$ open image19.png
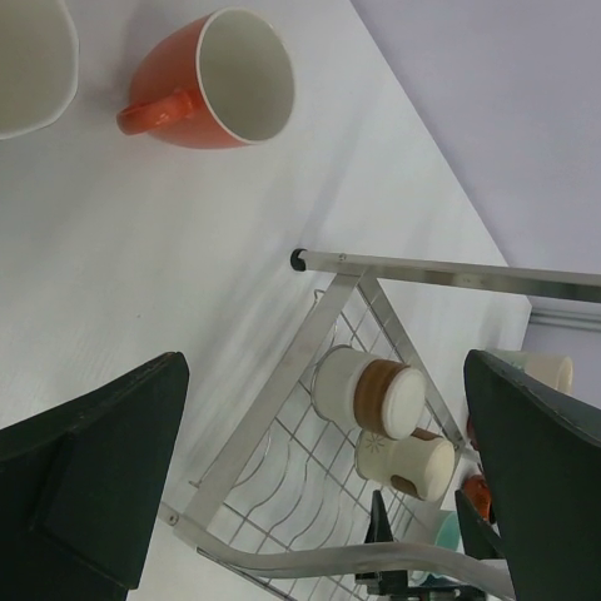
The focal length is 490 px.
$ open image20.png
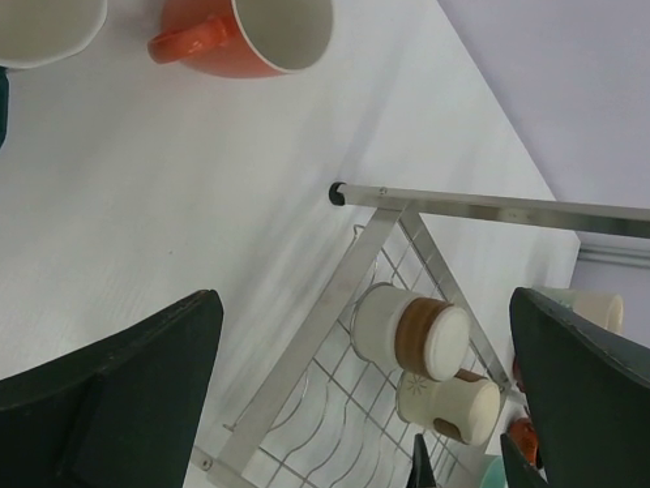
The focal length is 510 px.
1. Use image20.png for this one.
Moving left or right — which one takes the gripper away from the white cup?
left
